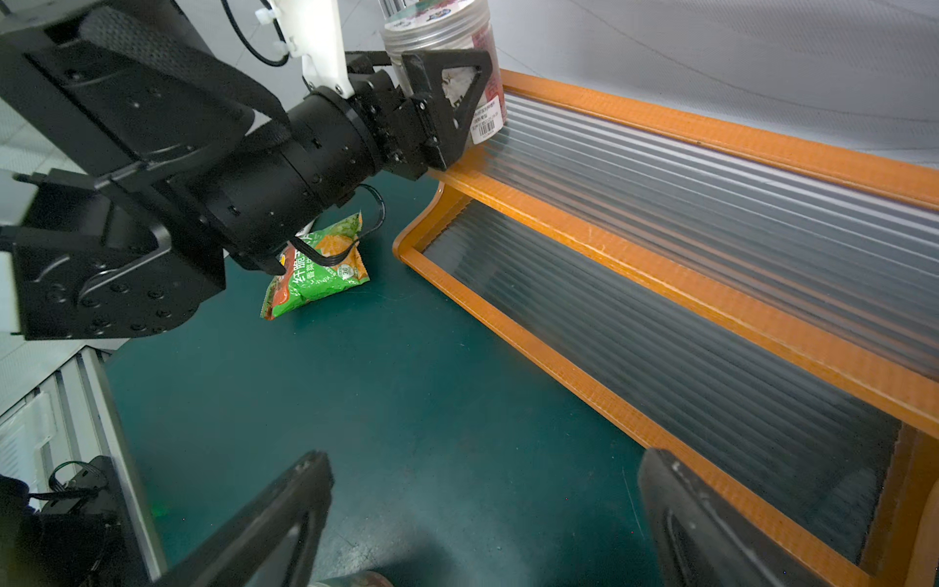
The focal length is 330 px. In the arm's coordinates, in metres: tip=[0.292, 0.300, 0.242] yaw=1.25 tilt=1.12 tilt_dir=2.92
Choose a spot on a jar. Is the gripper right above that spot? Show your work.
Jar: pixel (446, 30)
Going straight down, the gripper lands at: (536, 524)
Gap right in the image ~ -0.022 m
Gap up in the image ~ 0.253 m
Image right, in the arm's axes = (cos(yaw), sin(yaw)) = (cos(1.25), sin(1.25)) = (0.315, 0.949)
Image up, in the arm's axes = (-sin(yaw), cos(yaw)) = (-0.949, 0.315)
Move = gap right * image right + gap up * image up = -0.022 * (0.315, 0.949) + 0.253 * (-0.949, 0.315) = (-0.247, 0.059) m
New position = tip + move = (0.292, 0.300) + (-0.247, 0.059) = (0.045, 0.359) m
Distance to move = sqrt((-0.247)**2 + 0.059**2) = 0.254 m
Lined up (within 0.02 m)? 0.254 >= 0.02, so no
